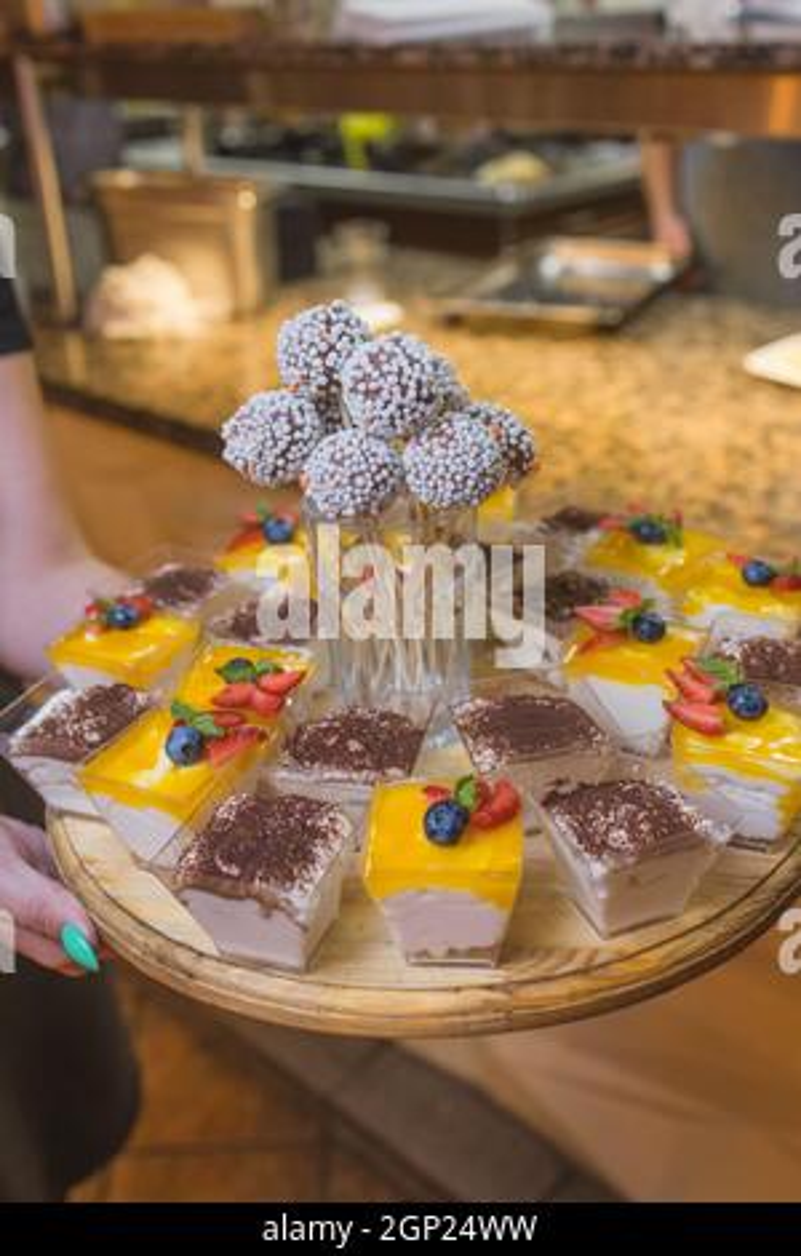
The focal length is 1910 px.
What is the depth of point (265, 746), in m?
0.725
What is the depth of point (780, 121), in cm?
88.3
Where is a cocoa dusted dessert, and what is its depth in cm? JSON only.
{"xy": [628, 851], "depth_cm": 65.5}
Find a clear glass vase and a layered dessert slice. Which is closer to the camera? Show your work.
Clear glass vase: pixel (393, 602), depth ≈ 74.5 cm
Layered dessert slice: pixel (447, 867), depth ≈ 65.1 cm
Comparison: 65.1 < 74.5
Closer: layered dessert slice
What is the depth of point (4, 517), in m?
0.896
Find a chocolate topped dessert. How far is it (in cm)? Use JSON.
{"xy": [626, 819], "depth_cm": 66.9}
